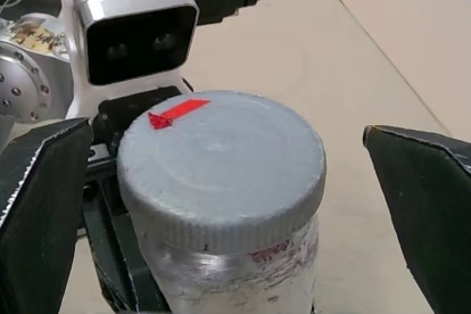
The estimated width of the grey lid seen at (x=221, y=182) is 4.6 centimetres.
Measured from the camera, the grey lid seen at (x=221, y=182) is 9.5 centimetres away.
